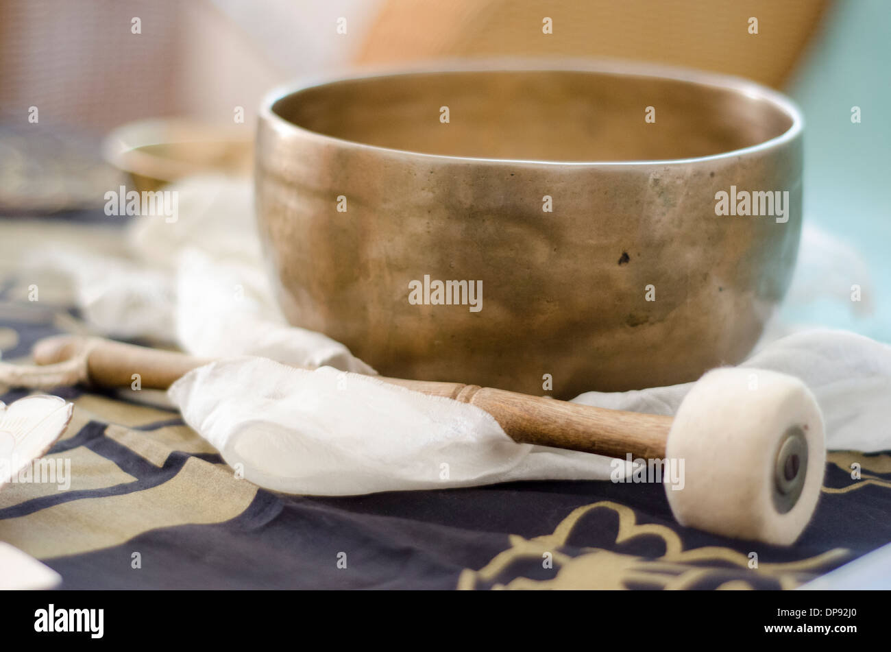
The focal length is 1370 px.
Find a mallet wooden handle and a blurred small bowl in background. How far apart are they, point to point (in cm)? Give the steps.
Mallet wooden handle: pixel (493, 402), depth ≈ 48.3 cm
Blurred small bowl in background: pixel (178, 149), depth ≈ 86.7 cm
Gap in the image plane ≈ 23.1 cm
Depth gap = 86.7 - 48.3 = 38.4 cm
Straight-line distance = √(gap in the image plane² + depth gap²) = √(23.1² + 38.4²) = 44.8 cm
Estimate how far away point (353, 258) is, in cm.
50.8
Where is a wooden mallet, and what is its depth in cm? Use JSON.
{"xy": [707, 431], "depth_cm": 43.5}
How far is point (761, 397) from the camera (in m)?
0.43
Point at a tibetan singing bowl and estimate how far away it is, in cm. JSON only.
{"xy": [532, 220], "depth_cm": 48.3}
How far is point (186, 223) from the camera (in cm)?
72.2
